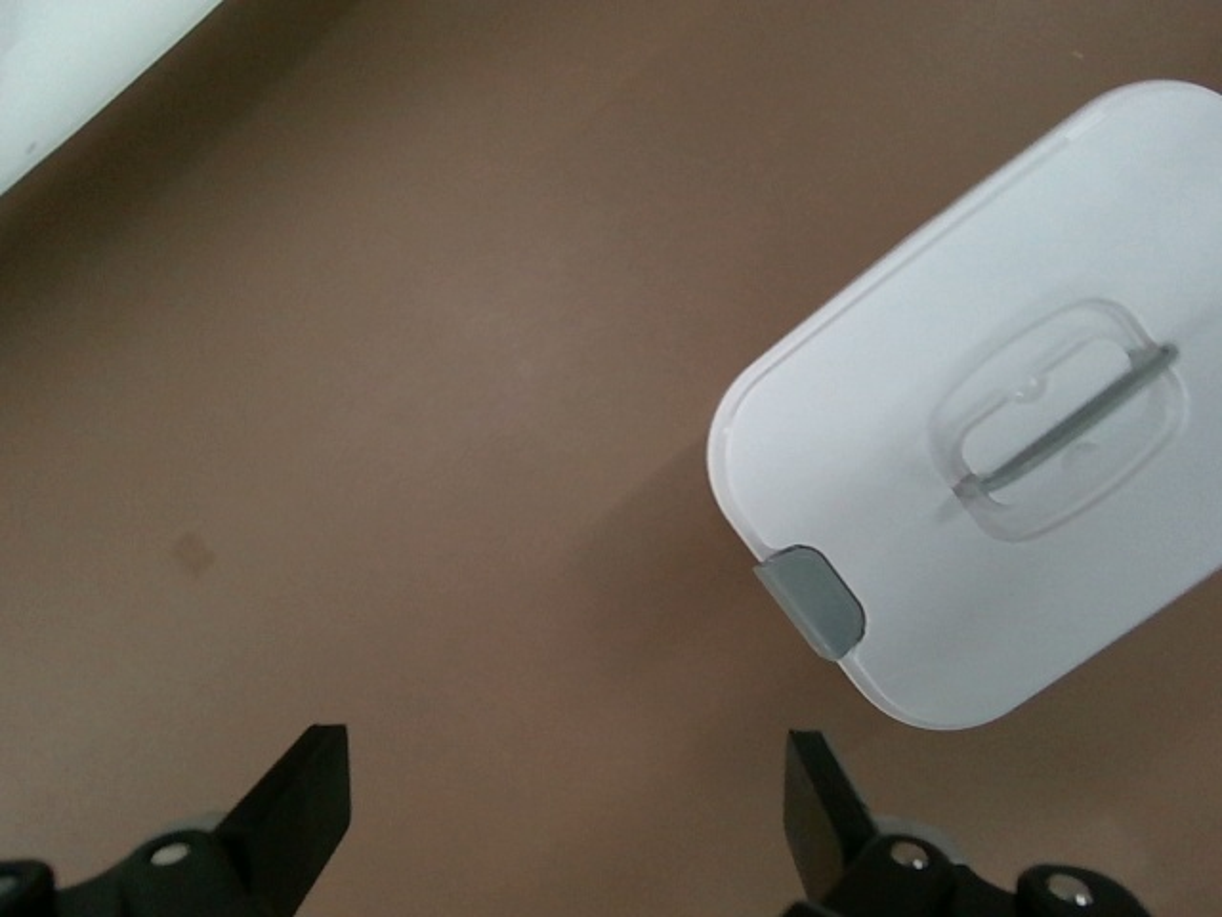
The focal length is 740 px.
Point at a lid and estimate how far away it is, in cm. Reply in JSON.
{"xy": [1070, 593], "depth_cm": 39.0}
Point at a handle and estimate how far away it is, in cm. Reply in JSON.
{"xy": [1074, 425], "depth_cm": 37.8}
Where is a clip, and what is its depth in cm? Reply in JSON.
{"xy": [816, 600], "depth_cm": 39.1}
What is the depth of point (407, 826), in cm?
57.0
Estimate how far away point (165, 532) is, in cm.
54.8
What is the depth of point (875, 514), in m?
0.386
